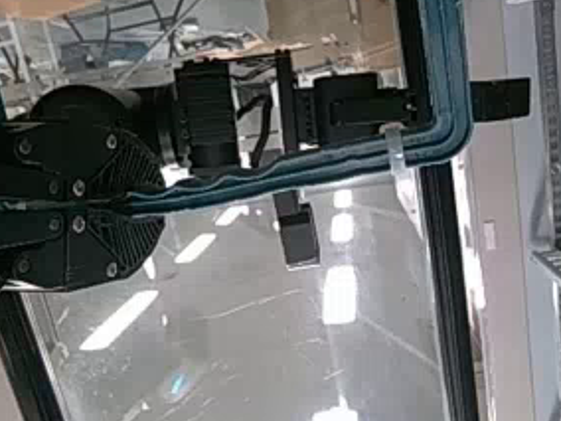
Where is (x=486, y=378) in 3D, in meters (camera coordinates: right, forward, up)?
(0.276, 0.561, -0.225)

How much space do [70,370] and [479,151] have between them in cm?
71.1

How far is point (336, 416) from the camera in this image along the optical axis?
657 mm

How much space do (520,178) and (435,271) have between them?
145mm

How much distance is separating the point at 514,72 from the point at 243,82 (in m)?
0.307

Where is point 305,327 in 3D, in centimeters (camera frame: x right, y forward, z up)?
(3.7, 63.1, -17.2)

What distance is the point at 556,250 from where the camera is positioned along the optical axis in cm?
48.4

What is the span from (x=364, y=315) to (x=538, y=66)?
1.248ft

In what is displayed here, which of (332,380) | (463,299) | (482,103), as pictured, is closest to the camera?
(482,103)

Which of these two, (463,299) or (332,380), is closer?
(463,299)

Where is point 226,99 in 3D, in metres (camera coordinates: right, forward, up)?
(-0.042, 0.337, 0.087)

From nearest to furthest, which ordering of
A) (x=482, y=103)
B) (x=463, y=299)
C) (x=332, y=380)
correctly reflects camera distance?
(x=482, y=103)
(x=463, y=299)
(x=332, y=380)

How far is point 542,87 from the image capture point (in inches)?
17.71

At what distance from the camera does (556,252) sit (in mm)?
477

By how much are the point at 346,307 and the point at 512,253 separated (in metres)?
0.230

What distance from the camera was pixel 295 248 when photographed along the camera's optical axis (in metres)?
0.355

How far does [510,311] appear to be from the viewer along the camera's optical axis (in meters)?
0.524

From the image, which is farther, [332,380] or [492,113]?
[332,380]

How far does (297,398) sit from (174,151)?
473mm

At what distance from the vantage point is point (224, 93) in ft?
1.101

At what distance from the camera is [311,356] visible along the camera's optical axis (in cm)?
64.1

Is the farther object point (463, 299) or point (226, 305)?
point (226, 305)

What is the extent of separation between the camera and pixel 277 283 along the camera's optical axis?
623 mm
